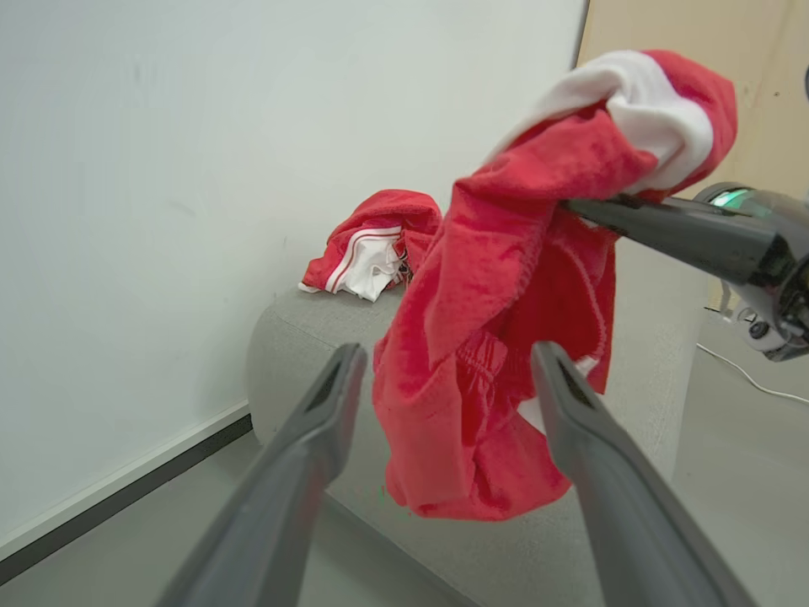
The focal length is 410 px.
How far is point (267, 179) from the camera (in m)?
0.66
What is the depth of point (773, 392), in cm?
111.1
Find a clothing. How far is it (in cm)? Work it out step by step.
Position in the image: (376, 245)
Opposite edges: (344, 289), (417, 192)
Apparent size = √((417 − 344)² + (289 − 192)²) = 121 px
Real size ≈ 16.0 cm
Depth = focal length × real size ÷ apparent size = 410 × 16.0 ÷ 121 = 54.2 cm
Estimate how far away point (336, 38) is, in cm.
66.5
